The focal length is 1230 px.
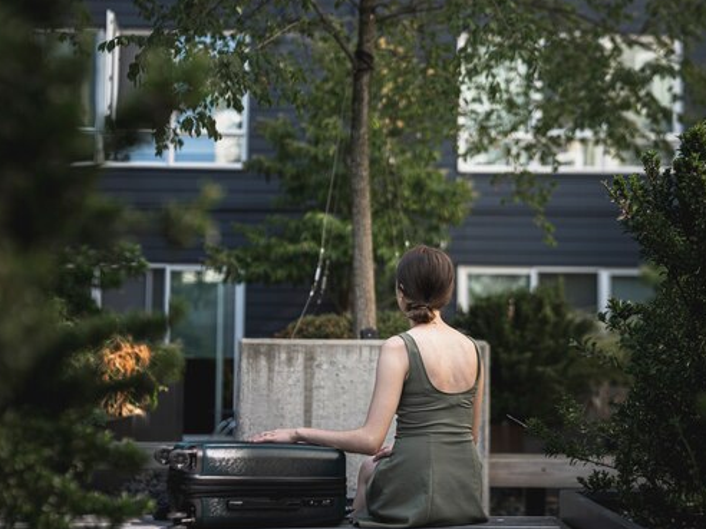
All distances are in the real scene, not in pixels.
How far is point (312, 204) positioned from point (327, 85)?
3.10 metres

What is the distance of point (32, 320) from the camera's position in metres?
1.65

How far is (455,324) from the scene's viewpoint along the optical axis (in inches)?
467

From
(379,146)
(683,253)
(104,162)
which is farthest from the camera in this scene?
(379,146)

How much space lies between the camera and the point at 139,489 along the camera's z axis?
822cm

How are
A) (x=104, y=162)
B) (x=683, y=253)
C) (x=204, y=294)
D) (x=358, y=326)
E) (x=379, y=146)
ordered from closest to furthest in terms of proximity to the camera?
(x=104, y=162) → (x=683, y=253) → (x=358, y=326) → (x=379, y=146) → (x=204, y=294)

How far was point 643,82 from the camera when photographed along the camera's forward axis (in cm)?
993

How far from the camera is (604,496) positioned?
5.09m

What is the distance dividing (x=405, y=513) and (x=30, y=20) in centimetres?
312

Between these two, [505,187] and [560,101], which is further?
[505,187]

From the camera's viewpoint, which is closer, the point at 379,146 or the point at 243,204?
the point at 379,146

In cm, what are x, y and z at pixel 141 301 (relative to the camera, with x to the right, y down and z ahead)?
(-270, 48, 1570)

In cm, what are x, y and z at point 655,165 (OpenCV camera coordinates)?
(112, -37, 453)

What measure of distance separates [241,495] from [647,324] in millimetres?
1637

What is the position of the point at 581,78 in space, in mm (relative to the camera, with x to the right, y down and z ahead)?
(1915, -1560, 10257)

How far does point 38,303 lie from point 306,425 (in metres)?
4.61

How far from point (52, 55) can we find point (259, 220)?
14.0m

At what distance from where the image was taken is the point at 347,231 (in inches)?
502

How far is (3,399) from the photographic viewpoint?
2.14m

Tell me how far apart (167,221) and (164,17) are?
583 cm

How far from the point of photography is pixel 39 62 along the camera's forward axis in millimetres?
1864

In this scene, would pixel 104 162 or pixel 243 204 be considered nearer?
pixel 104 162

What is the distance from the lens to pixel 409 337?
465cm
